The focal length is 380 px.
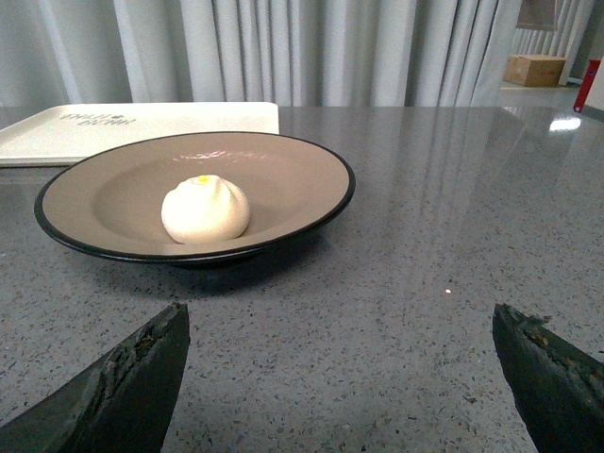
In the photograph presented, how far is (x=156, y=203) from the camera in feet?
1.02

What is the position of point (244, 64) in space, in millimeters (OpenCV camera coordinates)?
(-102, -296, 665)

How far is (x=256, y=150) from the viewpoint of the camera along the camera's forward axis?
36.2 centimetres

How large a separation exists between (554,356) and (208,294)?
197 millimetres

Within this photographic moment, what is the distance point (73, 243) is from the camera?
8.05 inches

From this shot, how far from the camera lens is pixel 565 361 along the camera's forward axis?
0.248ft

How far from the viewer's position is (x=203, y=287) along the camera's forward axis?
245 mm

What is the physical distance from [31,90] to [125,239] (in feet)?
2.23

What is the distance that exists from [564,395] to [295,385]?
0.413 ft

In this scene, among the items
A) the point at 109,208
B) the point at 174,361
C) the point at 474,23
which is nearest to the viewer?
the point at 174,361

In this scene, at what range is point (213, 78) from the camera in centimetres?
67.1

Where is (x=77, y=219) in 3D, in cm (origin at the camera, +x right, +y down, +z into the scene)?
(-14.7, -0.8, 24.3)

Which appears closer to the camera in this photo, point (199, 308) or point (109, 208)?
point (199, 308)

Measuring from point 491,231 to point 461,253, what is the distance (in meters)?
0.05

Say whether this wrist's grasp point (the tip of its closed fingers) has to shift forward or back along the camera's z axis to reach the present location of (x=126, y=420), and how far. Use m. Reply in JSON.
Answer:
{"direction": "back", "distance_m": 0.029}

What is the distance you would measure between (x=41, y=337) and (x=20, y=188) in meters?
0.25

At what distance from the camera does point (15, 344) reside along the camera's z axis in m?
0.20

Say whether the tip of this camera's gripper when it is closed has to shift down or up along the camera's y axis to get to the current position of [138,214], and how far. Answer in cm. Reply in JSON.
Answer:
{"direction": "up", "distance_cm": 3.5}

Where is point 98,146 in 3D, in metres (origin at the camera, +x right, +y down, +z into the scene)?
(-0.271, -0.112, 0.495)

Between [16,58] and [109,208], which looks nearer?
[109,208]

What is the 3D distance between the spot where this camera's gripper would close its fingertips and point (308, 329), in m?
0.12

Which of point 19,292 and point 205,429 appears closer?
point 205,429

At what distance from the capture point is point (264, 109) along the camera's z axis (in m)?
0.64

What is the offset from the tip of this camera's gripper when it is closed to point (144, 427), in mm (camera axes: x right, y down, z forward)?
(-41, 19, -22)

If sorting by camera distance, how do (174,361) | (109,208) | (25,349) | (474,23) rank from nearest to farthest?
(174,361)
(25,349)
(109,208)
(474,23)

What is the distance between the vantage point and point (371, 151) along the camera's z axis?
0.48 m

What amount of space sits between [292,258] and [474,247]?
14.0 cm
